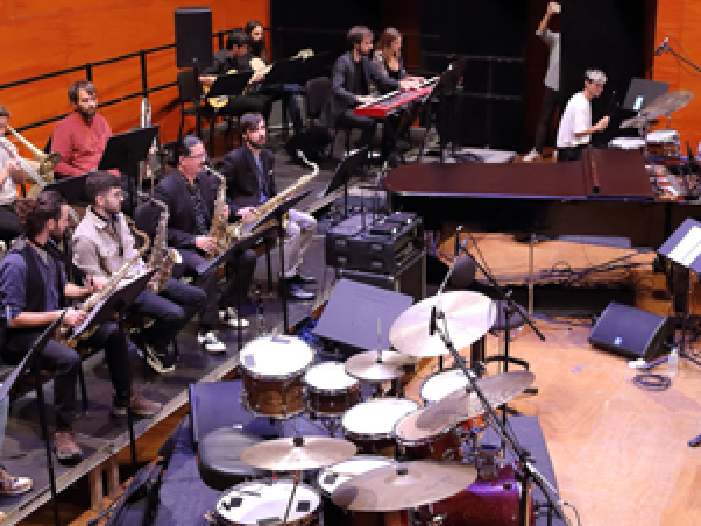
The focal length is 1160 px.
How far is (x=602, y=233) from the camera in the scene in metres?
8.77

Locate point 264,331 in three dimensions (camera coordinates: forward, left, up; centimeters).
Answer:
(786, 59, -47)

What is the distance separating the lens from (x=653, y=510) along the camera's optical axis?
647cm

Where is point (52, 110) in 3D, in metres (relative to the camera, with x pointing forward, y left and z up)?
(11.12, 2.90, 1.49)

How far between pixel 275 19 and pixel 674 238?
748 centimetres

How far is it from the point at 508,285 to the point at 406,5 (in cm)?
667

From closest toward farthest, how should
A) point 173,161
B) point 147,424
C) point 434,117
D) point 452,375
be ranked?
1. point 452,375
2. point 147,424
3. point 173,161
4. point 434,117

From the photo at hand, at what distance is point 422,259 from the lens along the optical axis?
8752mm

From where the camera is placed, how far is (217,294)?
777cm

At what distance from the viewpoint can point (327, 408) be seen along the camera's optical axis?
18.9 feet

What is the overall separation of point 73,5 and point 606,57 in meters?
5.98

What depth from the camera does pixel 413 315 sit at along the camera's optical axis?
5458 mm

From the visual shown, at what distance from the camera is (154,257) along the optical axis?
674cm

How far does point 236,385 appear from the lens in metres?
6.48

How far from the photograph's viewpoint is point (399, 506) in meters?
4.34

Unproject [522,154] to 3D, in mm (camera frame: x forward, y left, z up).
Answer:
(13748, -2024, 1277)

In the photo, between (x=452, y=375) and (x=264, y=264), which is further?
(x=264, y=264)

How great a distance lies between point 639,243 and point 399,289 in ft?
6.19

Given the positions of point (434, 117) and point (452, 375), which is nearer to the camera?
point (452, 375)

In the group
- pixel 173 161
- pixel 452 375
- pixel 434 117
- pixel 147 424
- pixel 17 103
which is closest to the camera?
pixel 452 375

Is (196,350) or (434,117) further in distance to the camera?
(434,117)

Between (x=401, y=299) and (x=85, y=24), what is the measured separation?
6.04 meters

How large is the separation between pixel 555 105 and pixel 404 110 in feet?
10.1
